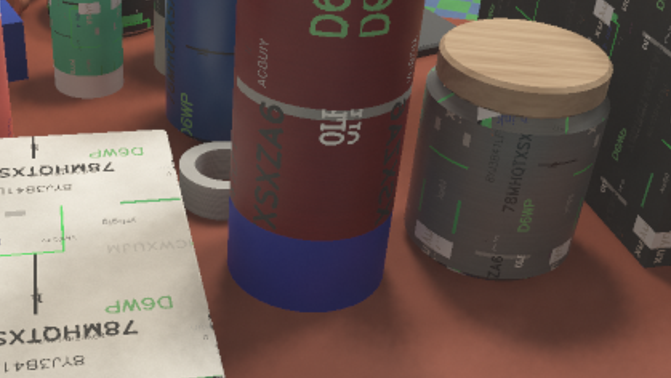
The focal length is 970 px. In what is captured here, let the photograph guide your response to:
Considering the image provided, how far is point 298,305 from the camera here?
17.25 inches

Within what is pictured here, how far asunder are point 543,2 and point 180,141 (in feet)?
0.73

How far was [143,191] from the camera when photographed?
459mm

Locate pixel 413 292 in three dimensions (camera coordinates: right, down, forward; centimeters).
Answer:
(3.6, 4.9, 46.1)

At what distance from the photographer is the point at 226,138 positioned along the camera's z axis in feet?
1.80

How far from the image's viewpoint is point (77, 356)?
35.9 centimetres

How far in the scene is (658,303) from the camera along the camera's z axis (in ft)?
1.55

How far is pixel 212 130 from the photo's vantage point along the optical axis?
1.796ft

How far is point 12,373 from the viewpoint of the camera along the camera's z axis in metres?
0.35

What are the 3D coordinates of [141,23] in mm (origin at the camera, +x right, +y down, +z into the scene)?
(-135, -115, 671)

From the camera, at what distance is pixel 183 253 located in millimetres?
420

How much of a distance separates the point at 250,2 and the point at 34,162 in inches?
6.28

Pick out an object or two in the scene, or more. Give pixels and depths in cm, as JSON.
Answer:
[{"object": "jar", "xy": [506, 148], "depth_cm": 43.0}]
